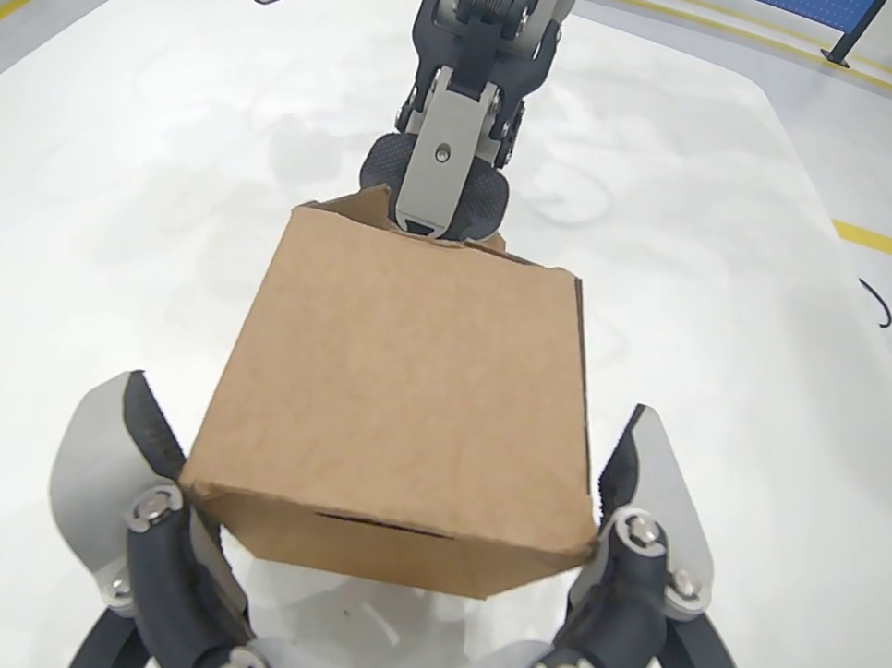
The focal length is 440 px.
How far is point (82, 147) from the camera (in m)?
0.237
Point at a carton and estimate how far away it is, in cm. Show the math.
Position in the image: (404, 411)
Endpoints: (237, 337), (589, 487)
Apparent size = √((589 - 237)² + (487 - 337)²) = 383 px
Real size ≈ 8.2 cm
Distance from the camera = focal length × real size / apparent size = 440 × 8.2 / 383 = 9.4 cm
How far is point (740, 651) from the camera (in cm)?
15.5
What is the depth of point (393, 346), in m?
0.101
